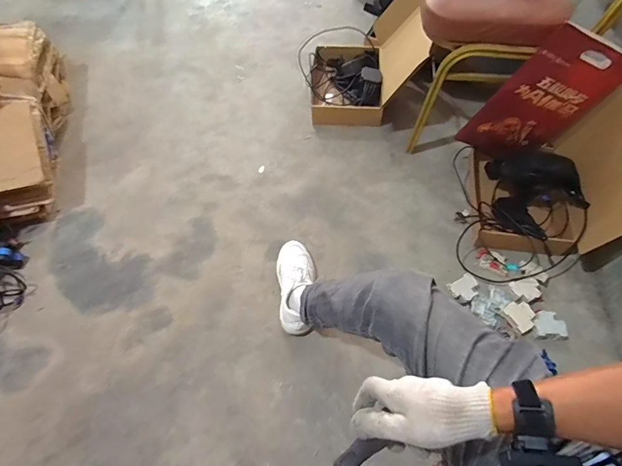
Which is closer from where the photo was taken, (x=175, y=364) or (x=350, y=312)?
(x=350, y=312)

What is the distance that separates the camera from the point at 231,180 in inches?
50.02

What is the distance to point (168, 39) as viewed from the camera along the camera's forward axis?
1616 mm

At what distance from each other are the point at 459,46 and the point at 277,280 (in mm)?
797

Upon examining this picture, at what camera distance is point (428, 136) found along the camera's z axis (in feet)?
4.495

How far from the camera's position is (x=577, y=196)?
1015 millimetres

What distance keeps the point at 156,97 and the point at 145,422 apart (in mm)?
1153

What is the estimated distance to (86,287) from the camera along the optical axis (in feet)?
3.533

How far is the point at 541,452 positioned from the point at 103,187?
4.317ft

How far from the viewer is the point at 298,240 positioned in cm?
110.9

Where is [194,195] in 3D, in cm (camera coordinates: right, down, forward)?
(-37.0, -12.0, 122.7)

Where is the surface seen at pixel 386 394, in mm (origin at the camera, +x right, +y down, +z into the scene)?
(89, 190, 439)

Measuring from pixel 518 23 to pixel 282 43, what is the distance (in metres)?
0.914

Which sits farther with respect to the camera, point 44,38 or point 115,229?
point 44,38

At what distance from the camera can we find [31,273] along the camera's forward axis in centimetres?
110.4

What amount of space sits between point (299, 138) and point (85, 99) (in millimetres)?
826

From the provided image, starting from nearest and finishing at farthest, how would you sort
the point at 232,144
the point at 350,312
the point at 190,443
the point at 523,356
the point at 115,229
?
the point at 523,356
the point at 350,312
the point at 190,443
the point at 115,229
the point at 232,144

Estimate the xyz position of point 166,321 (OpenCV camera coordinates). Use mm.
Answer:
(-388, 240, 1035)

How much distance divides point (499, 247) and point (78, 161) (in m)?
1.374

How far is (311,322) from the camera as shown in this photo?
0.905 meters

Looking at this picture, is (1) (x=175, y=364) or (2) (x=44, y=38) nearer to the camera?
(1) (x=175, y=364)

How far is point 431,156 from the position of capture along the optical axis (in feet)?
4.205

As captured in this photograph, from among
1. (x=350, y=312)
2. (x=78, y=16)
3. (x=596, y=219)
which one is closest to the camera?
(x=350, y=312)
